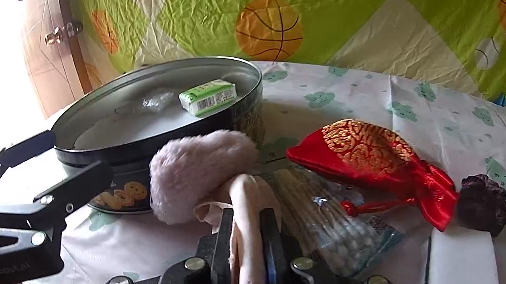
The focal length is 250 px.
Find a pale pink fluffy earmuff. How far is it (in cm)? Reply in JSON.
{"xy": [190, 168], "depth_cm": 14.2}
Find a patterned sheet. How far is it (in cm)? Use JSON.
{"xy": [145, 246], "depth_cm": 16.8}
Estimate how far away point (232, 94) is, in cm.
33.7
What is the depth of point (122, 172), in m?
0.173
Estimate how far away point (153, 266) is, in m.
0.153
